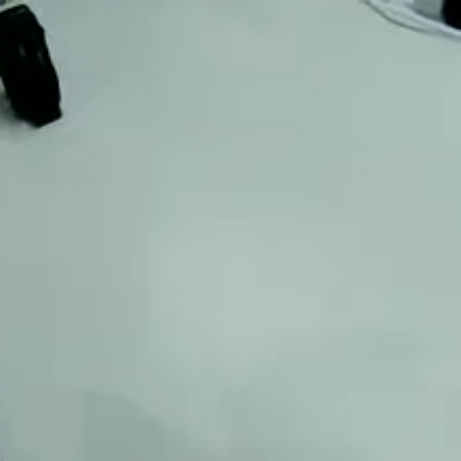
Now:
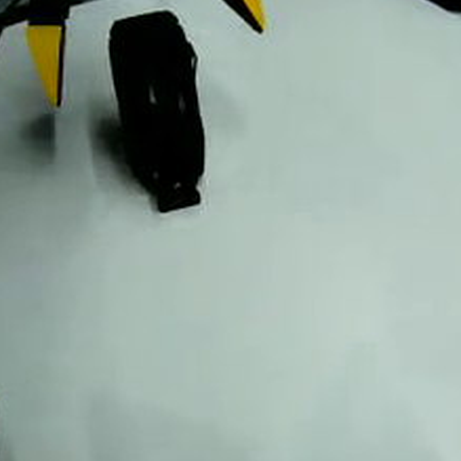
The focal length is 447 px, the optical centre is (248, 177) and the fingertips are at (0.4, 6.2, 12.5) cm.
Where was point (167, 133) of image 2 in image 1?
[34, 82]
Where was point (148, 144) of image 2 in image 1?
[22, 89]
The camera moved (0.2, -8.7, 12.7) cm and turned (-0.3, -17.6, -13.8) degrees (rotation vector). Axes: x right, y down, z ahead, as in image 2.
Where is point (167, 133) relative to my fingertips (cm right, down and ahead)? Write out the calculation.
Match in image 1: (34, 82)
Lens distortion: too large to triangulate
Depth ~ 23.7 cm
Right of the camera = (x - centre x) * depth / focal length = (167 - 248) * 23.7 / 447 = -4.3 cm
Down from the camera = (y - centre y) * depth / focal length = (133 - 177) * 23.7 / 447 = -2.3 cm
From the fingertips = (right, down, depth) - fingertips = (-4.3, -2.3, 23.7) - (0.4, 6.2, 12.5) = (-4.7, -8.5, 11.2) cm
Between the fingers? no
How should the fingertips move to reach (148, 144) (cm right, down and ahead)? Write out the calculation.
Match in image 1: (22, 89)
Lens distortion: too large to triangulate
Depth ~ 24.0 cm
Right of the camera = (x - centre x) * depth / focal length = (148 - 248) * 24.0 / 447 = -5.4 cm
Down from the camera = (y - centre y) * depth / focal length = (144 - 177) * 24.0 / 447 = -1.8 cm
From the fingertips = (right, down, depth) - fingertips = (-5.4, -1.8, 24.0) - (0.4, 6.2, 12.5) = (-5.8, -8.0, 11.5) cm
Between the fingers? no
